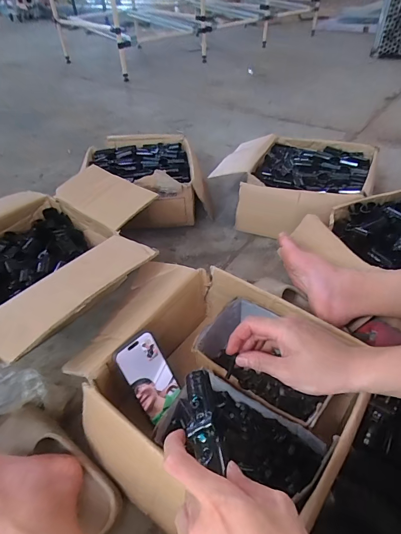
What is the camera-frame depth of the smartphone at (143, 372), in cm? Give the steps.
Edges: (128, 341), (167, 409)
Actual size parallel to the image plane ~ 12.3 cm
Size in pixels = sqrt((167 - 128)**2 + (409 - 341)**2) = 78 px
Focal length ~ 340 px
Depth = focal length * actual size / size in pixels = 340 * 12.3 / 78 = 53.6 cm
